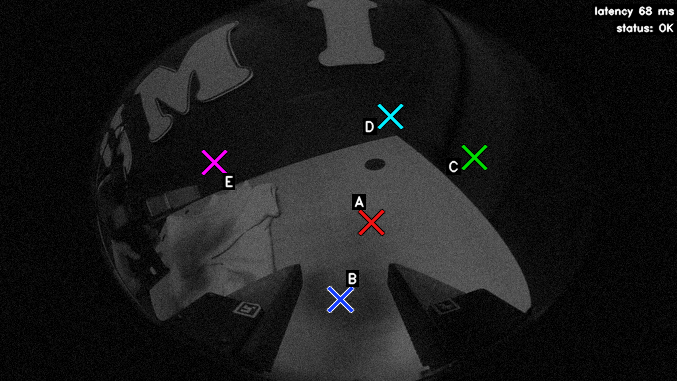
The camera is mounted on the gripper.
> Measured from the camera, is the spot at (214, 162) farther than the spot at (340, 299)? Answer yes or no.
Yes.
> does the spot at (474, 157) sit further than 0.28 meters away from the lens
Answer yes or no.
Yes.
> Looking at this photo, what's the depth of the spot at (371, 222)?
Looks like 0.317 meters.
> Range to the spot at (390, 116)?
The camera is 0.474 meters from the spot at (390, 116).
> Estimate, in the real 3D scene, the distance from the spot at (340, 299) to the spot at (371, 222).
Close to 0.170 meters.
